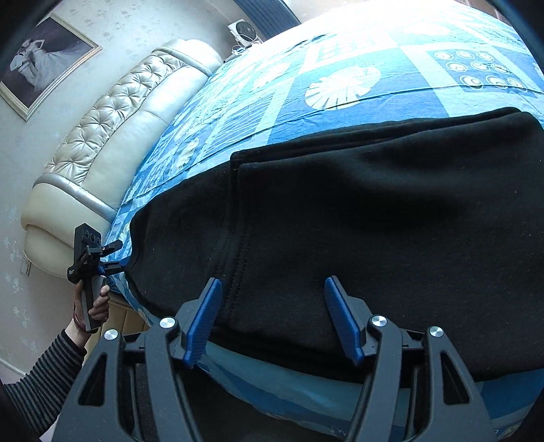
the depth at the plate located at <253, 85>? not in this picture
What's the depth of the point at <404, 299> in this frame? 3.4 in
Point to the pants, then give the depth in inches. <374, 221>, 4.3 in
